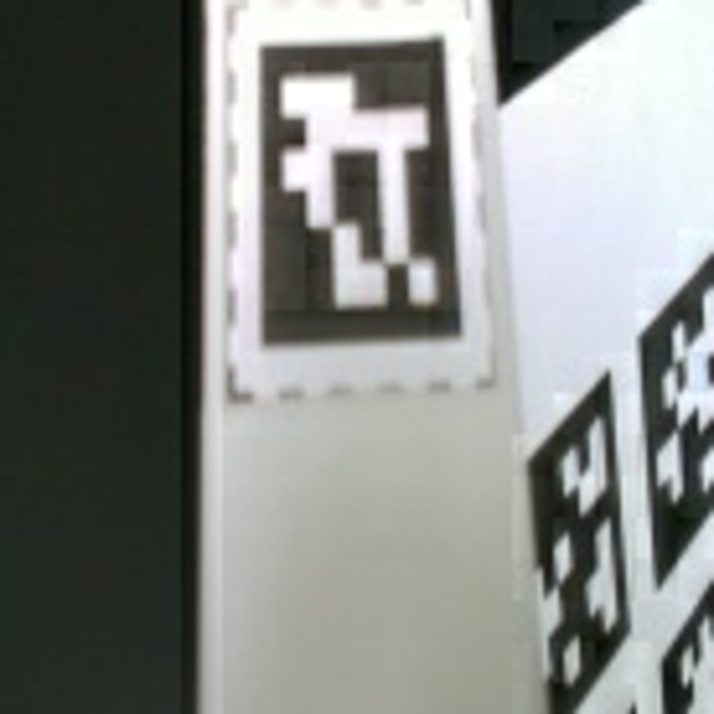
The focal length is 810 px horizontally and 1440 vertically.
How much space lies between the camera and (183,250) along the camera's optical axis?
146 millimetres

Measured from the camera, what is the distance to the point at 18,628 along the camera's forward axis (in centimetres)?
13.0

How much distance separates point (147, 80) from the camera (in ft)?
0.460

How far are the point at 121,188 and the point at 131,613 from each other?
42mm

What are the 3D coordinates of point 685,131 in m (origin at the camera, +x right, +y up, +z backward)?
(0.100, 0.038, -0.256)

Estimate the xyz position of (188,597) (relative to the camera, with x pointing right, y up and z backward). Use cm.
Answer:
(-3.1, -2.5, -15.0)

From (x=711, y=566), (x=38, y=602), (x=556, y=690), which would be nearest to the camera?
(x=38, y=602)

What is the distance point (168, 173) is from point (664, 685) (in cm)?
19.5

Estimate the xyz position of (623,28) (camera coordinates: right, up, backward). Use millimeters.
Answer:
(73, 51, -232)

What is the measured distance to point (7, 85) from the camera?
0.125m

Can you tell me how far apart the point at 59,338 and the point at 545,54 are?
132 millimetres

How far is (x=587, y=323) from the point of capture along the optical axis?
0.229 metres

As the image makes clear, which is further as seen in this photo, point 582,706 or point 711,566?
point 711,566

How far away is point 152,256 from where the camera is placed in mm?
142

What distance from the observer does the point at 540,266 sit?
0.701 ft

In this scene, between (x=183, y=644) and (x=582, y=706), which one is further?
(x=582, y=706)

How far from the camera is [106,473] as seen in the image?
0.454 ft

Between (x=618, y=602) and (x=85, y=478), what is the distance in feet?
0.548

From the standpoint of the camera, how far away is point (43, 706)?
133 mm

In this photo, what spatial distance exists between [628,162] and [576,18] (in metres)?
0.033

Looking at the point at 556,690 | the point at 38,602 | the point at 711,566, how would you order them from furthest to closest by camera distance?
the point at 711,566 > the point at 556,690 > the point at 38,602

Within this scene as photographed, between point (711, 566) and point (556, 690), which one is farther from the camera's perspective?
point (711, 566)

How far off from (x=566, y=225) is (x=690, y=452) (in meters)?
0.080
